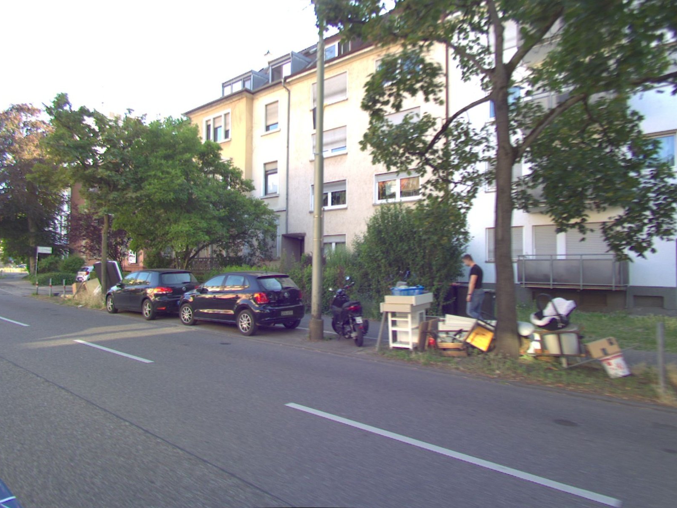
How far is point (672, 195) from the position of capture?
26.6ft

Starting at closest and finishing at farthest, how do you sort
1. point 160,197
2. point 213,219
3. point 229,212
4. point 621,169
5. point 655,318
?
point 621,169 < point 655,318 < point 160,197 < point 213,219 < point 229,212

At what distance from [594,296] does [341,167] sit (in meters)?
12.2

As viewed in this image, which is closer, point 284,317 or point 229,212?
point 284,317

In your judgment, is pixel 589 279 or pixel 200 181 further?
pixel 200 181

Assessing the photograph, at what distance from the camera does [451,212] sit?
9486 mm

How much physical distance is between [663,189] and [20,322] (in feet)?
49.2

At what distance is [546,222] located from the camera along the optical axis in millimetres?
16149

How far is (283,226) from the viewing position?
79.2ft

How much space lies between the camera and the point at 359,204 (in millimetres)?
21069

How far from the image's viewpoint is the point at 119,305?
43.2 ft

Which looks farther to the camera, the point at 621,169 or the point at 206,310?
the point at 206,310

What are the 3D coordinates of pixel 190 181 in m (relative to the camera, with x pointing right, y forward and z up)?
(-6.24, 17.28, 2.94)

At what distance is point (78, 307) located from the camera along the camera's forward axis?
15.5m

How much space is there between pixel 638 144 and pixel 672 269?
297 inches

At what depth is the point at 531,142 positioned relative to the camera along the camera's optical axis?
716 cm

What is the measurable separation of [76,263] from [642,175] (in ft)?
131

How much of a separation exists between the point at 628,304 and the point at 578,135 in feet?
32.5

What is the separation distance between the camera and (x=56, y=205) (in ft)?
144

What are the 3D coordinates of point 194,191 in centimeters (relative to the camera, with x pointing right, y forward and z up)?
(-583, 1659, 246)

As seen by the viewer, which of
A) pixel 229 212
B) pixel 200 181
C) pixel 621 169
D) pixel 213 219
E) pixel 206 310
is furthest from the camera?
pixel 200 181

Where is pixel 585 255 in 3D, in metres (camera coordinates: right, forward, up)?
(8.58, 15.43, -0.06)

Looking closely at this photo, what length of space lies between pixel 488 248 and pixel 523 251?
1.28 meters
